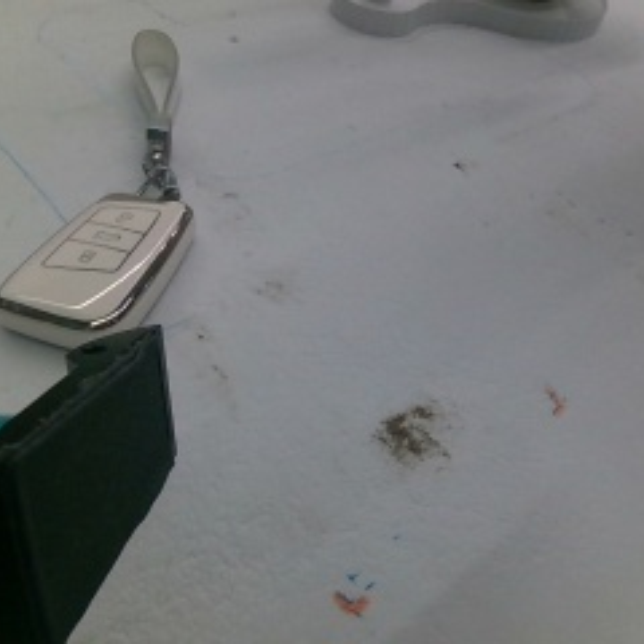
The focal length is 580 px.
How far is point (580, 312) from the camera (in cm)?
23.7
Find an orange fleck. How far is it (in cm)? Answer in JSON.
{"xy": [352, 607], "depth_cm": 14.8}
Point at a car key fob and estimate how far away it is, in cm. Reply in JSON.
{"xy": [81, 293], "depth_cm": 17.6}
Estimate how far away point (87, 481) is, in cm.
6.9
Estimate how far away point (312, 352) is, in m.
0.198
